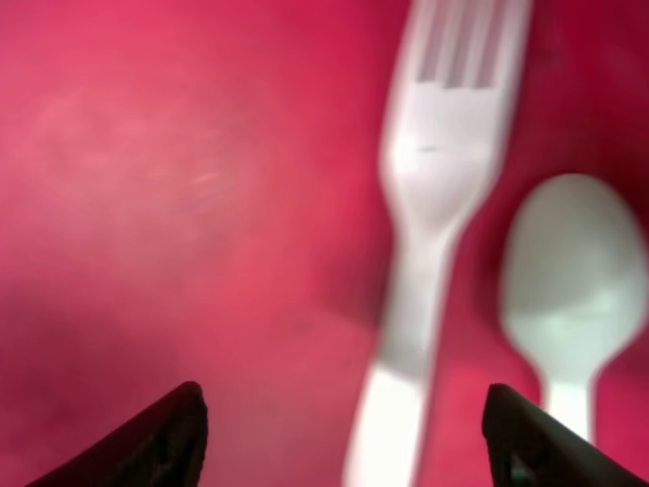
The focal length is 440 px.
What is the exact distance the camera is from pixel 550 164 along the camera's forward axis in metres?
0.101

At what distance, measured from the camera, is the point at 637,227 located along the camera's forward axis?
0.099 metres

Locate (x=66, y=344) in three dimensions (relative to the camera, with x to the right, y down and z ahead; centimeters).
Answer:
(-9.1, 3.6, 15.9)

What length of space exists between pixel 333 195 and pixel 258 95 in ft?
0.103

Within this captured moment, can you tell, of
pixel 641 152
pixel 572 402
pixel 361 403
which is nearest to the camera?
pixel 641 152

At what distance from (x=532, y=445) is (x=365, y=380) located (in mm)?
70

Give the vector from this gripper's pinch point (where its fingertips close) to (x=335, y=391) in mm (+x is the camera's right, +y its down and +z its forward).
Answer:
(0, 13, 46)

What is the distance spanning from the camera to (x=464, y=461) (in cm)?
14.0

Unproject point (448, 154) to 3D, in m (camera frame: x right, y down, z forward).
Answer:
(0.029, -0.021, 0.101)

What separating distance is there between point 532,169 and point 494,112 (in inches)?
0.70

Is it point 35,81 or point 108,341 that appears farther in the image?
point 108,341

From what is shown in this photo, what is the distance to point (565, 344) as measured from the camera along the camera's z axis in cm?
10.9

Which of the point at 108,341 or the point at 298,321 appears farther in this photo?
the point at 108,341

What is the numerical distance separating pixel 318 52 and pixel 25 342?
148mm

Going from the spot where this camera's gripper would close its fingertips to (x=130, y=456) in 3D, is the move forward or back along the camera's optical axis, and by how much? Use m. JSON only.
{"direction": "back", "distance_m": 0.030}

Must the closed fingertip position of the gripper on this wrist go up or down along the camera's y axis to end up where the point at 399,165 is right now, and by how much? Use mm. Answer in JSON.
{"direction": "up", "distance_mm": 53}

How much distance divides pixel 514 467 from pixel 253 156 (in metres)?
0.092

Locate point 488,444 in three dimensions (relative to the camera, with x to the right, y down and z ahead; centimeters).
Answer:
(3.5, 4.3, 9.1)

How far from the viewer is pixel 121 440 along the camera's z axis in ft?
0.222

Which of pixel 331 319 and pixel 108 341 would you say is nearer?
pixel 331 319

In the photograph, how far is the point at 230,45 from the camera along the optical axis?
0.108 m

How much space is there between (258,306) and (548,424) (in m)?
0.086

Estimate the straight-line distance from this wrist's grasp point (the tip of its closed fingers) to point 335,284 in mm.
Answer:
39

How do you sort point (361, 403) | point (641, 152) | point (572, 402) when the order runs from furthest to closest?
point (361, 403)
point (572, 402)
point (641, 152)

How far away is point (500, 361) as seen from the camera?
123mm

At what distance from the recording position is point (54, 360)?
164mm

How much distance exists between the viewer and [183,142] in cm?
12.1
